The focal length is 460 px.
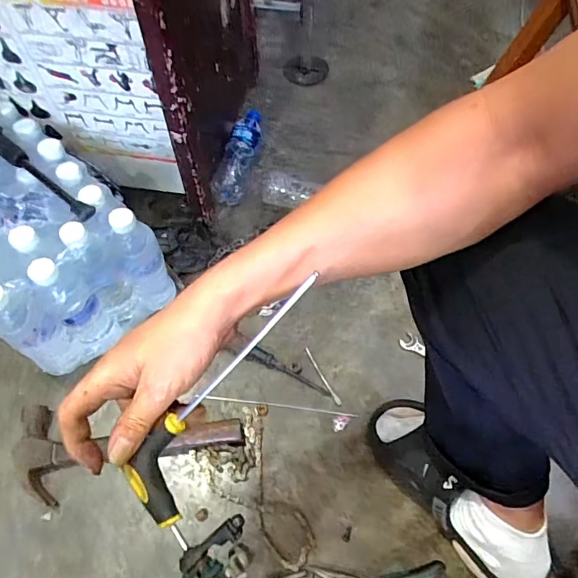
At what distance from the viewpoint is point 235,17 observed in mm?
882

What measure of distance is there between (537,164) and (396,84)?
0.88 metres

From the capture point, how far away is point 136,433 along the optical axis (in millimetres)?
325

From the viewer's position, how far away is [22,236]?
0.60 meters

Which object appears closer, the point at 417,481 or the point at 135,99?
the point at 417,481

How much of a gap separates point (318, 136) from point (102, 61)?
49.6 cm

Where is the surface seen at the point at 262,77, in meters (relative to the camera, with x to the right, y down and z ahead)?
(-0.061, -0.492, 1.078)

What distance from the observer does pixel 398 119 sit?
3.562 ft

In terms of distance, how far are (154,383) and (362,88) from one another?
0.97 metres

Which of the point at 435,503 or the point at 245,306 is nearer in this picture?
the point at 245,306

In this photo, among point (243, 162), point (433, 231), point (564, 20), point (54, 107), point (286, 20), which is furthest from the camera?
point (286, 20)

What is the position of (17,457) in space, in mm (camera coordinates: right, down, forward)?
(-381, 236, 648)

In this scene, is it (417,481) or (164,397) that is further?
(417,481)

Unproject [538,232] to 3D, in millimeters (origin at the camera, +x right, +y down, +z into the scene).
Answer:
(179, -41, 333)

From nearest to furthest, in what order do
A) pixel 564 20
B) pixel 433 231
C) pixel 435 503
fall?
pixel 433 231 < pixel 435 503 < pixel 564 20

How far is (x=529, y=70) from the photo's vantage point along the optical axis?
0.28m

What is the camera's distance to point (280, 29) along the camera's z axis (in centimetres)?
109.6

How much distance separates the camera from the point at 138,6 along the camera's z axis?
0.52m

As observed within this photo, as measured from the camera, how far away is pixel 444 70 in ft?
3.77

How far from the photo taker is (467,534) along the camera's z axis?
552mm

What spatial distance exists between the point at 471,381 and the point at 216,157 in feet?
2.09

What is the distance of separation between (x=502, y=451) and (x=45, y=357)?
23.67 inches

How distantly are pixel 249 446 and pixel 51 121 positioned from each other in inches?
24.13
